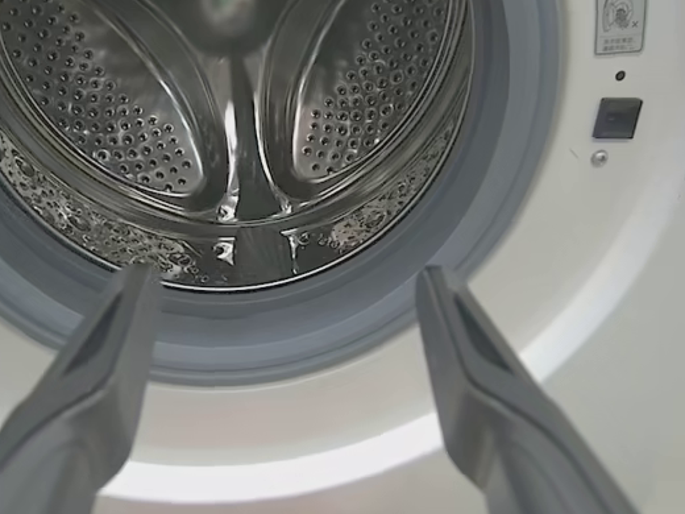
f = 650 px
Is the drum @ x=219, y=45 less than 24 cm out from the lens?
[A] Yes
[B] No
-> [B] No
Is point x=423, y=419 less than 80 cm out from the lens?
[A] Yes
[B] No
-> [A] Yes
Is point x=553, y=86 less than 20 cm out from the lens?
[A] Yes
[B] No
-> [B] No
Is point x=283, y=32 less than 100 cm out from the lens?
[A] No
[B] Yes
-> [B] Yes
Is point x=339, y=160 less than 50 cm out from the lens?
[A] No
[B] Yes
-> [A] No
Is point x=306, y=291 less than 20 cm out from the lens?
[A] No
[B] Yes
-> [A] No
